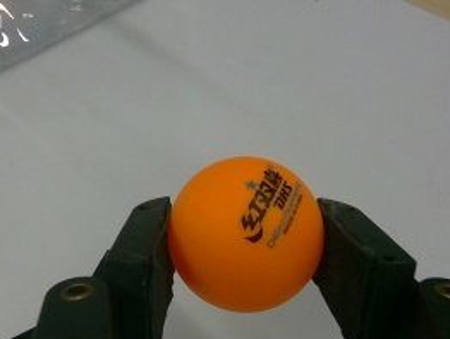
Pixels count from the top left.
Q: is the orange ball thinner than 0.9 inches across
Format: JSON
A: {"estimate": false}
